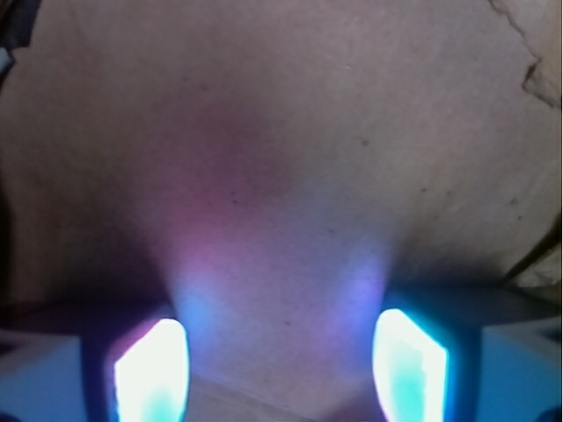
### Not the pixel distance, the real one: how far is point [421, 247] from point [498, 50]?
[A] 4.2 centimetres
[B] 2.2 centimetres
A

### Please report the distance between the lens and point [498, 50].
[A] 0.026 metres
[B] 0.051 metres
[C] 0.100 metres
B

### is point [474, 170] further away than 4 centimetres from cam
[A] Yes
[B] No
A

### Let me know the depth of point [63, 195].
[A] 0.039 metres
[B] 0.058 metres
B

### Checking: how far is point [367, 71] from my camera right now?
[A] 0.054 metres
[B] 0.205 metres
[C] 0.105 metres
A

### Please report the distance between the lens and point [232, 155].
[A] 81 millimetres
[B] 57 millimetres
B

